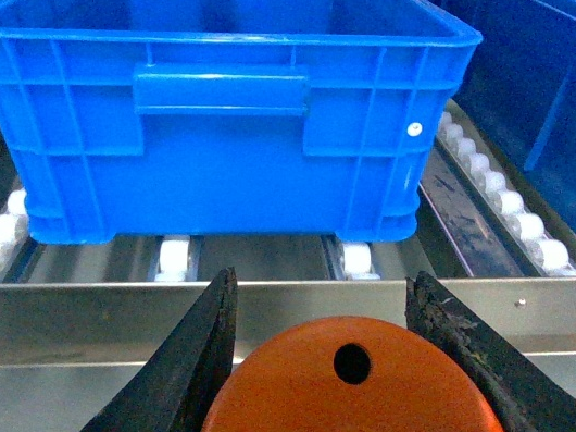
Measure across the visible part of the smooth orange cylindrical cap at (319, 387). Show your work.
Physical span ≈ 3.8 cm
Edge pixels: (223, 387), (475, 387)
Span in the image = 475 - 223 = 252 px
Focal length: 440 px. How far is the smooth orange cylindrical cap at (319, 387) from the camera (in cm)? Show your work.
Depth = focal length * physical span / span in the image = 440 * 3.8 / 252 = 6.6 cm
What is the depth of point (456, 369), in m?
0.067
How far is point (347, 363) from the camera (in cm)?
6.7
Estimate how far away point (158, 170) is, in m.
0.299
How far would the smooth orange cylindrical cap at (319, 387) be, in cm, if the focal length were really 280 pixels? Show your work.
Depth = focal length * physical span / span in the image = 280 * 3.8 / 252 = 4.2 cm
